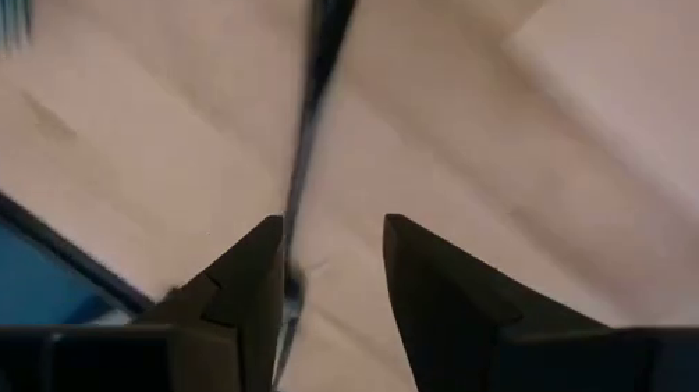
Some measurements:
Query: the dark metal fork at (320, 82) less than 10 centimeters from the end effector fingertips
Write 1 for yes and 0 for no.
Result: 1
